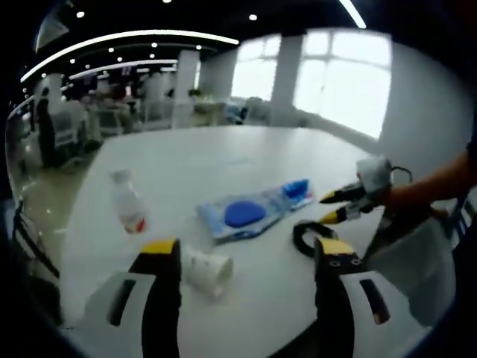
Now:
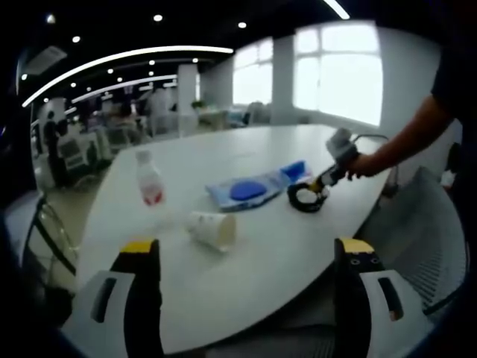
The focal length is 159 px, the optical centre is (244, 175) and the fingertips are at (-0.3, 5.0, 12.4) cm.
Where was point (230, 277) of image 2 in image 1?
[226, 323]
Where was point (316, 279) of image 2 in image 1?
[311, 325]
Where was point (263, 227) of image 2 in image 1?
[261, 265]
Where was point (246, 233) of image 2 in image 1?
[242, 271]
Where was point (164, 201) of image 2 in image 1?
[148, 229]
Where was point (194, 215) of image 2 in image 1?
[186, 254]
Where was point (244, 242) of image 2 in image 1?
[240, 284]
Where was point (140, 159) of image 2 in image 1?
[117, 180]
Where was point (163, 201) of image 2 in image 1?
[147, 227]
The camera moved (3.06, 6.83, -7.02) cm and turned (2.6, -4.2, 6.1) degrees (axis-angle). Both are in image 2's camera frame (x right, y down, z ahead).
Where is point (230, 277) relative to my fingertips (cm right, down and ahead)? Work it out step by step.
Match in image 1: (226, 323)
Lens distortion: too large to triangulate
Depth: about 22.3 cm
Right of the camera: about -2.4 cm
Down from the camera: about 16.9 cm
From the fingertips = (right, down, depth) - fingertips = (-2.4, 16.9, 22.3) - (-0.3, 5.0, 12.4) = (-2.1, 11.9, 9.9) cm
If I closed now, would that point be between the fingertips? no
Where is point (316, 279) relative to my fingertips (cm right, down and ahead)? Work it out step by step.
Match in image 1: (311, 325)
Lens distortion: too large to triangulate
Depth: about 20.8 cm
Right of the camera: about 12.2 cm
Down from the camera: about 17.8 cm
From the fingertips = (right, down, depth) - fingertips = (12.2, 17.8, 20.8) - (-0.3, 5.0, 12.4) = (12.5, 12.8, 8.4) cm
If I closed now, would that point be between the fingertips? no
